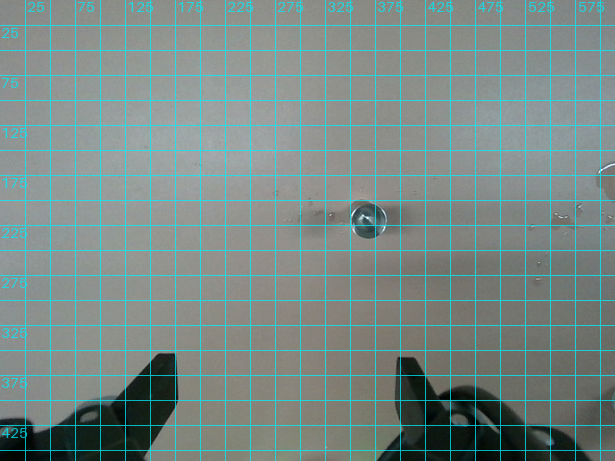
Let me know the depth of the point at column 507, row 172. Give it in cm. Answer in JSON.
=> {"answer_cm": 59.2}
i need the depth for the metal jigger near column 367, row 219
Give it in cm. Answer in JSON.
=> {"answer_cm": 50.6}
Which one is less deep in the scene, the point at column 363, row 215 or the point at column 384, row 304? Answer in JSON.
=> {"answer": "point at column 363, row 215"}
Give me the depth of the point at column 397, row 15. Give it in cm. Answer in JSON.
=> {"answer_cm": 55.9}
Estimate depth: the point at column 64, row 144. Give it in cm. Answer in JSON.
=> {"answer_cm": 61.2}
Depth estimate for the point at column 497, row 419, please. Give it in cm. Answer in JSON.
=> {"answer_cm": 10.6}
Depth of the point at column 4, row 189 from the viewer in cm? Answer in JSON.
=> {"answer_cm": 62.9}
